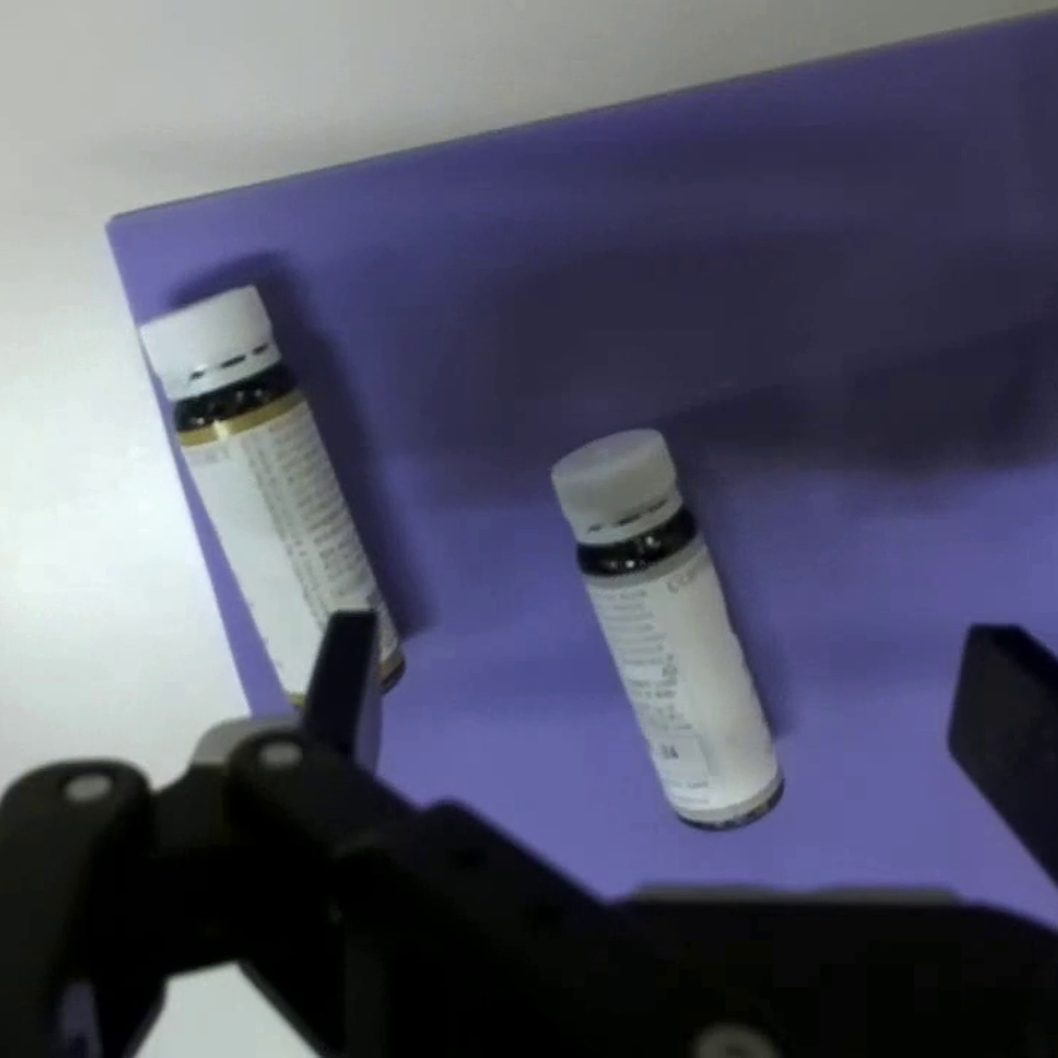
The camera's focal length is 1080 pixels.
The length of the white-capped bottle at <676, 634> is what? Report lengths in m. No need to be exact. approximately 0.08 m
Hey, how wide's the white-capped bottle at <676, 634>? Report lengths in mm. approximately 23 mm
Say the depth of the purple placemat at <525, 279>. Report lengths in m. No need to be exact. approximately 0.20 m
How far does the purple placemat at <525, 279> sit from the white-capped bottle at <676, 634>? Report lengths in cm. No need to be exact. approximately 7 cm
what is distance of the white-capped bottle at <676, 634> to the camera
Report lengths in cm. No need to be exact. approximately 20 cm
